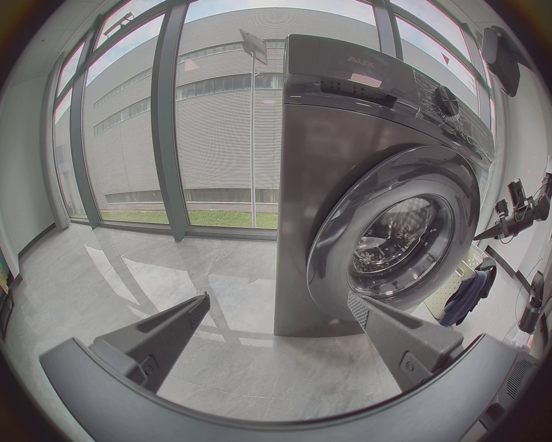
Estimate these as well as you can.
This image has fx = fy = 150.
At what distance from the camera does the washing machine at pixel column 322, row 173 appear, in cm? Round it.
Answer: 22 cm
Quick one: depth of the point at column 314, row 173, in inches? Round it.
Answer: 9 in
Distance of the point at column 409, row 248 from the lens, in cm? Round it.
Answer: 38 cm
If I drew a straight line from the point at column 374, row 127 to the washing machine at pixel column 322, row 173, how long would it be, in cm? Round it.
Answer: 11 cm
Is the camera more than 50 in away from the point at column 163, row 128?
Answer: no
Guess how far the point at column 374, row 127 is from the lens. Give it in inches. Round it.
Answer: 7 in
